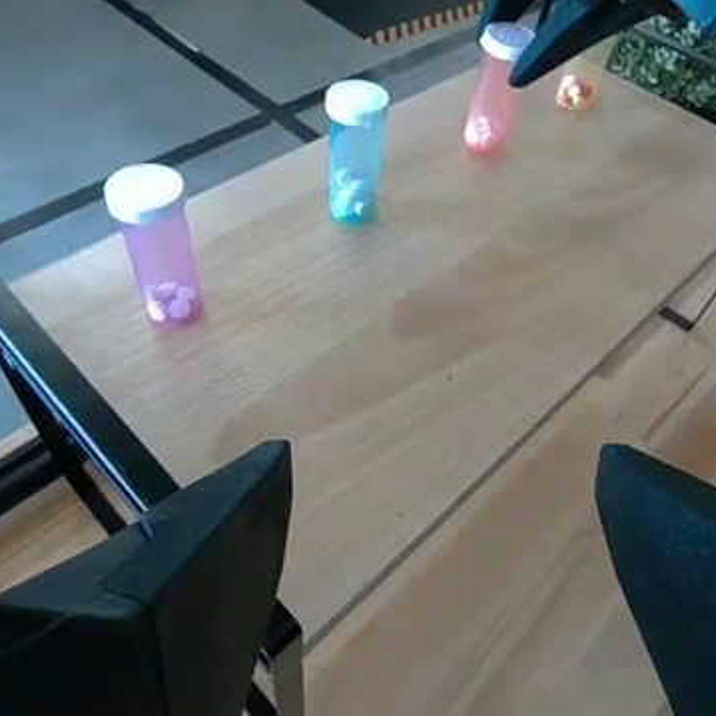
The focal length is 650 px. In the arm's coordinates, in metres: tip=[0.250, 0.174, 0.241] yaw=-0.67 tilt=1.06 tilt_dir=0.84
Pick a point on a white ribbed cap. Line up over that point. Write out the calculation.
White ribbed cap: at (507, 36)
Going straight down, the gripper lands at: (400, 660)
Offset right in the image ≈ 0.049 m
Offset up in the image ≈ 0.272 m
Image right, in the arm's axes = (cos(yaw), sin(yaw)) = (cos(-0.67), sin(-0.67)) = (0.784, -0.621)
Image up, in the arm's axes = (-sin(yaw), cos(yaw)) = (0.621, 0.784)
Move = offset right * image right + offset up * image up = 0.049 * (0.784, -0.621) + 0.272 * (0.621, 0.784) = (0.207, 0.183) m
Goal = tip + move = (0.250, 0.174) + (0.207, 0.183) = (0.457, 0.357) m
Distance to move = sqrt(0.207^2 + 0.183^2) = 0.276 m
Already lined up (within 0.02 m)? 0.276 >= 0.02, so no
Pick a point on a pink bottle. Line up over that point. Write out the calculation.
Pink bottle: at (144, 190)
Going straight down, the gripper lands at: (400, 660)
Offset right in the image ≈ -0.094 m
Offset up in the image ≈ 0.131 m
Image right, in the arm's axes = (cos(yaw), sin(yaw)) = (cos(-0.67), sin(-0.67)) = (0.784, -0.621)
Image up, in the arm's axes = (-sin(yaw), cos(yaw)) = (0.621, 0.784)
Move = offset right * image right + offset up * image up = -0.094 * (0.784, -0.621) + 0.131 * (0.621, 0.784) = (0.008, 0.161) m
Goal = tip + move = (0.250, 0.174) + (0.008, 0.161) = (0.258, 0.335) m
Distance to move = sqrt(0.008^2 + 0.161^2) = 0.161 m
Already lined up (within 0.02 m)? 0.161 >= 0.02, so no
